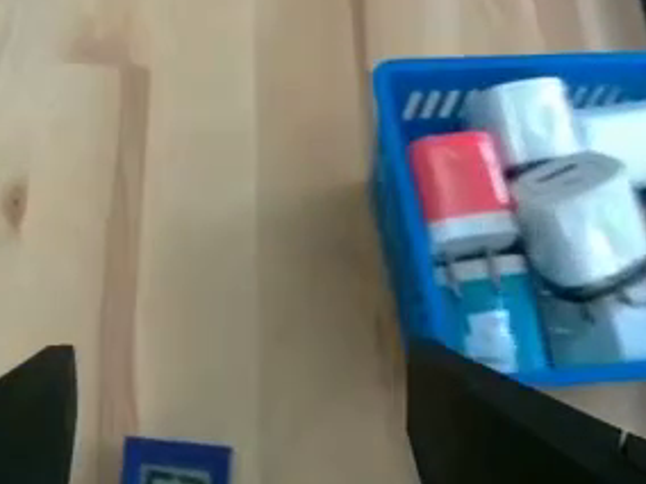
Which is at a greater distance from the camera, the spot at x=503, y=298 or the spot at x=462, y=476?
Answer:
I'd go with the spot at x=503, y=298.
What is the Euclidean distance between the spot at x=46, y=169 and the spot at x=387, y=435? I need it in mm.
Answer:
Somewhere around 159mm.
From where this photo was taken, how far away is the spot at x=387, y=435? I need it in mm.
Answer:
Approximately 260mm.
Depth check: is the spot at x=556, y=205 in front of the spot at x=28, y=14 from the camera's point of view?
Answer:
yes
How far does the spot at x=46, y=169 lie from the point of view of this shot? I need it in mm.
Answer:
About 273mm.
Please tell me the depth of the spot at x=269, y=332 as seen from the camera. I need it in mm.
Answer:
Looks like 266mm.
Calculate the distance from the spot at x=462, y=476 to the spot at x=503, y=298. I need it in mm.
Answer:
About 157mm, straight-line.
